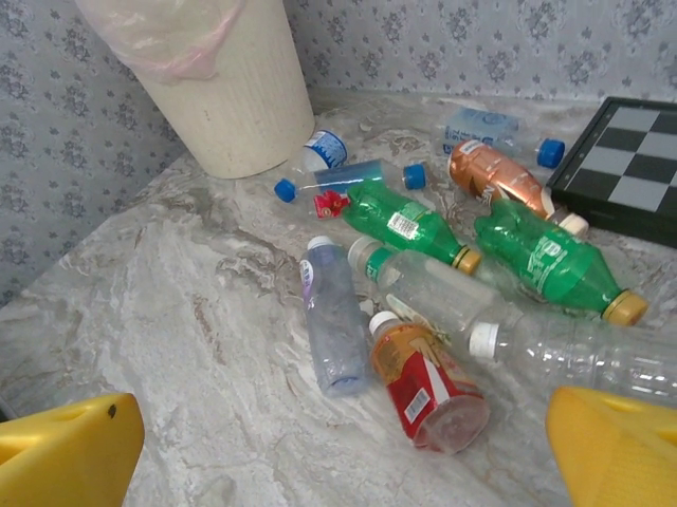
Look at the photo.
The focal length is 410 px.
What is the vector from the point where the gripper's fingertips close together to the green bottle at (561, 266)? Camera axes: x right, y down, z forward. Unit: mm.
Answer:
[186, -25, 254]
